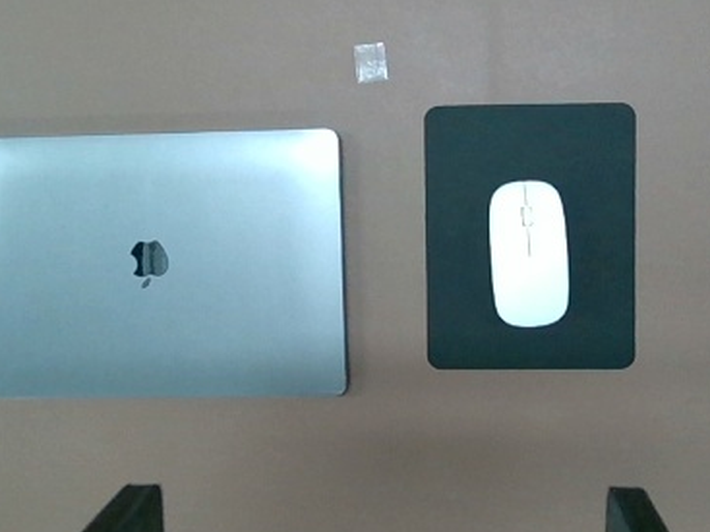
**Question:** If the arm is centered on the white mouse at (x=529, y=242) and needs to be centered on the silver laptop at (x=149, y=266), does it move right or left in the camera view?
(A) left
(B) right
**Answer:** (A)

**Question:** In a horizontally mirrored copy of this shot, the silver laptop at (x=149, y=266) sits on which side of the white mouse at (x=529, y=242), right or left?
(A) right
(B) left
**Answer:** (A)

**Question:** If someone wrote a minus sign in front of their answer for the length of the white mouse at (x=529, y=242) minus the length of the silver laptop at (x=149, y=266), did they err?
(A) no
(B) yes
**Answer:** (A)

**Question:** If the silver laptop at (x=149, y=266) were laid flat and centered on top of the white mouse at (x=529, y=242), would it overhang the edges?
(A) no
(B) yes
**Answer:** (B)

